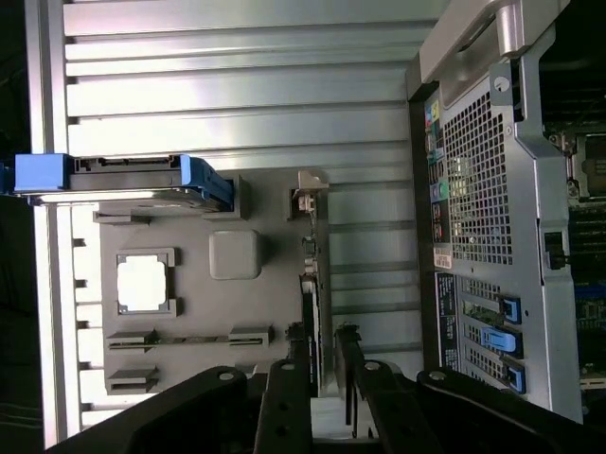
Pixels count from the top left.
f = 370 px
I need to know: is point (461,361) nearer the camera than the gpu at (319,273) is? -> no
how much farther is point (546,95) compared to point (494,267) -> approx. 101 mm
Which has more distance from the camera: point (484,126) or point (370,229)? -> point (370,229)
Could you estimate how far point (173,283) is from the camera? -> approx. 354 mm
